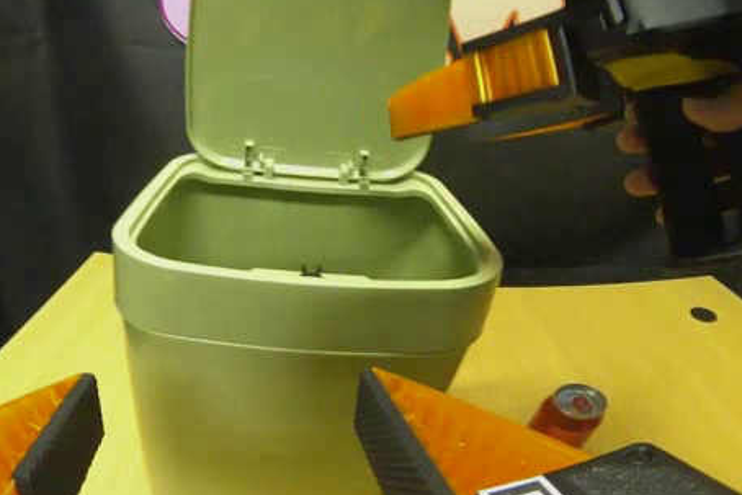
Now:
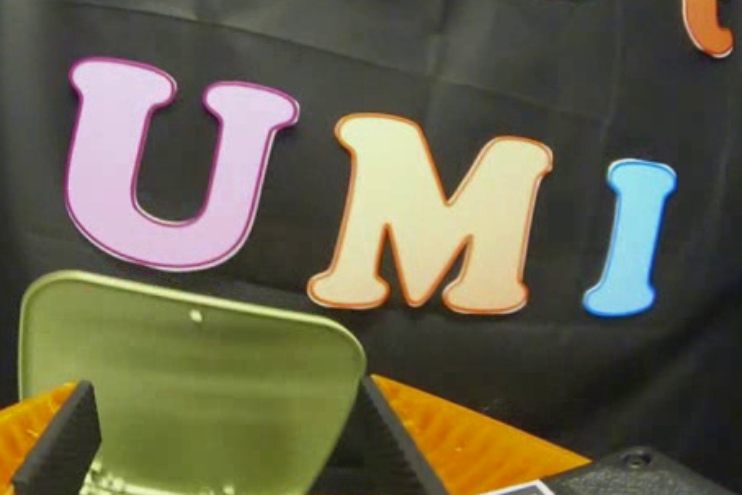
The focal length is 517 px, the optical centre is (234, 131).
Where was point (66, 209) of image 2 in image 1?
[162, 20]
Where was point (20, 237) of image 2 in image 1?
[123, 52]
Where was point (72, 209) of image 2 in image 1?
[168, 19]
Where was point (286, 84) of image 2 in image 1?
out of view
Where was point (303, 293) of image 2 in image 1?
hidden
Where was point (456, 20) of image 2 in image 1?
out of view
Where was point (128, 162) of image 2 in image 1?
out of view
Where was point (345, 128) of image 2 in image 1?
out of view
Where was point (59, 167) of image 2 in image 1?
out of view
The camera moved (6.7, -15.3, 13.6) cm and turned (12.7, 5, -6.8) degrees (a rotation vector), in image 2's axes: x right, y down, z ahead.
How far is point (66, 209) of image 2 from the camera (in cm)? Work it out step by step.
In image 1: (162, 20)
Lens distortion: too large to triangulate
Estimated depth ≈ 66.2 cm
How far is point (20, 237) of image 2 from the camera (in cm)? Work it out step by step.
In image 1: (123, 52)
Lens distortion: too large to triangulate
Estimated depth ≈ 66.3 cm
